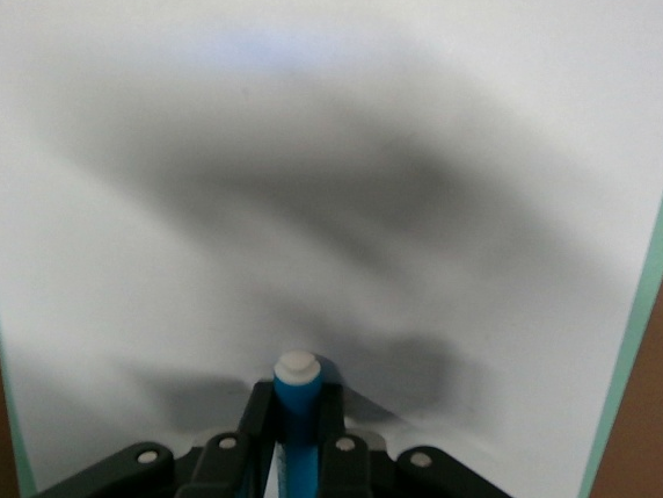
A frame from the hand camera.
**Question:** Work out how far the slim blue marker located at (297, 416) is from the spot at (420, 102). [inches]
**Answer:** It's about 4.1 inches.

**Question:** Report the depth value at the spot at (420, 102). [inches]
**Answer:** About 5.0 inches from the camera.

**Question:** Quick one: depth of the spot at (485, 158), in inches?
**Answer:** That's 5.2 inches.

